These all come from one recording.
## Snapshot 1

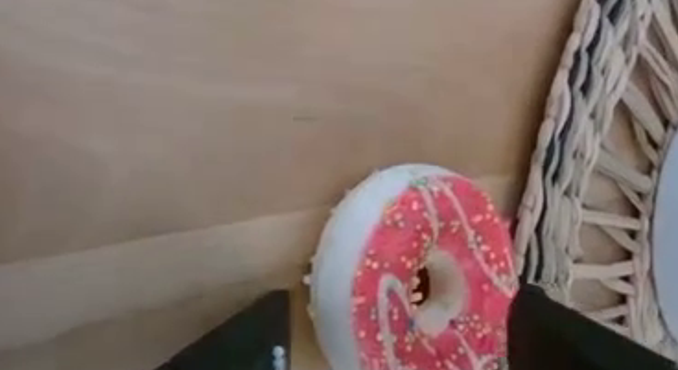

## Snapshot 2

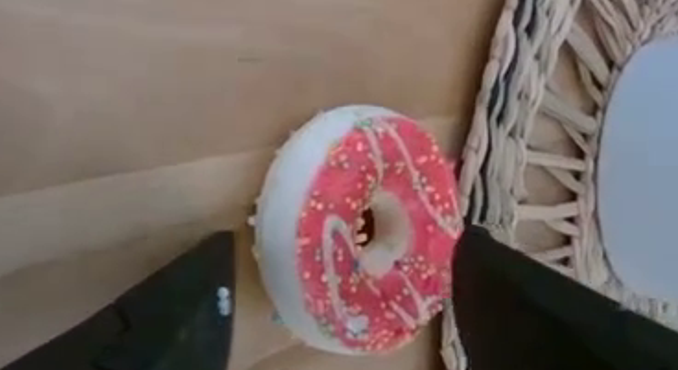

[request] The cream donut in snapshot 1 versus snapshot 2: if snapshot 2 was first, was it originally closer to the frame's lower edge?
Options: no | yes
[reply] no
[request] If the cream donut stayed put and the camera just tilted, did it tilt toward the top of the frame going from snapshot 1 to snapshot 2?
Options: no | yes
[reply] no
